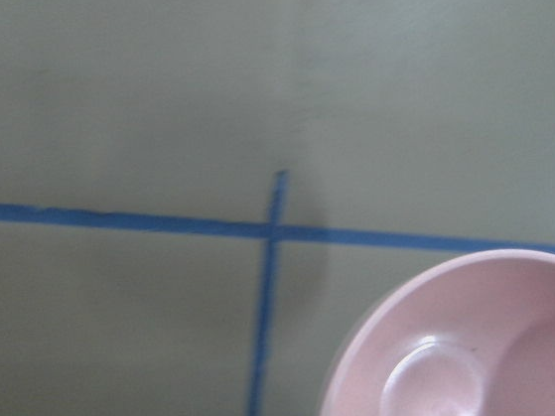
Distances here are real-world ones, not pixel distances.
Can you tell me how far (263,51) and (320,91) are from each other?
4.4 centimetres

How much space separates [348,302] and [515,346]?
0.105m

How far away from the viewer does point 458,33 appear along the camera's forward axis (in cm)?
31.8

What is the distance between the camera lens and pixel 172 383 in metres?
0.267

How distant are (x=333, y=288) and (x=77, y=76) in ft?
0.643

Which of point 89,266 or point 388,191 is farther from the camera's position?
point 388,191

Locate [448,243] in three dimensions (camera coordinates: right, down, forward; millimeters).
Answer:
(114, 24, 308)

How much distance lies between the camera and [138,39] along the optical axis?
0.892 ft

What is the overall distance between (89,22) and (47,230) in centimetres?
12.2

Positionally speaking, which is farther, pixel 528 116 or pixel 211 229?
pixel 528 116

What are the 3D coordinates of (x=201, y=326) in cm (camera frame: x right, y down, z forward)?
(-4.5, 6.9, 27.2)

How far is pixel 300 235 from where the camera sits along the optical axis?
28.7cm

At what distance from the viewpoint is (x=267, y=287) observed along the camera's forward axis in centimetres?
28.1

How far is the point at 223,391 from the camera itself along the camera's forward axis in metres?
0.273

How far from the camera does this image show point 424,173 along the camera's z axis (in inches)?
12.08

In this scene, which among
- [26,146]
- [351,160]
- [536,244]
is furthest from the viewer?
[536,244]

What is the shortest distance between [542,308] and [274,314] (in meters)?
0.145

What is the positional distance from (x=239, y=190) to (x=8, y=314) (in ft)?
0.469

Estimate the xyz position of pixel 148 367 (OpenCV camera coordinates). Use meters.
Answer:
(-0.073, 0.091, 0.264)

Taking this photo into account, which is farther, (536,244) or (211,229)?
(536,244)

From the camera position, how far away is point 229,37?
283mm

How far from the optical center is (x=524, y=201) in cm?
32.3

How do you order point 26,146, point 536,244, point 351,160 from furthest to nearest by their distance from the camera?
point 536,244, point 351,160, point 26,146
